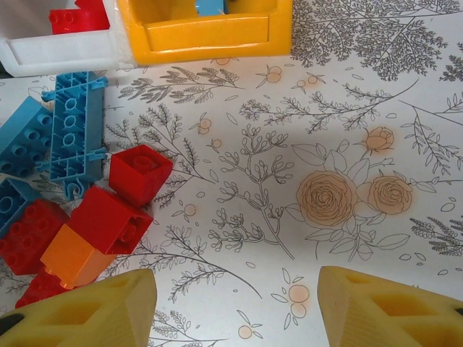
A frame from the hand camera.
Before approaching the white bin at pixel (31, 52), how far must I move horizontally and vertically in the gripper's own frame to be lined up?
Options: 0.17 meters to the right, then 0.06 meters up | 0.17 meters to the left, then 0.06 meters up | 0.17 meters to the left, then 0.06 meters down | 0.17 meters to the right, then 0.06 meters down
0.17 meters to the left, then 0.06 meters up
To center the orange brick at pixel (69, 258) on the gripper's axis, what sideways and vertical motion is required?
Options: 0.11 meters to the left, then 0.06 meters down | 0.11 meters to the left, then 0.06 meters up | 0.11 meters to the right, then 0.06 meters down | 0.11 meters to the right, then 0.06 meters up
0.11 meters to the left, then 0.06 meters down
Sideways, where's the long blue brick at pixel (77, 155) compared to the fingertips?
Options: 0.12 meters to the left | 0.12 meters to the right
0.12 meters to the left
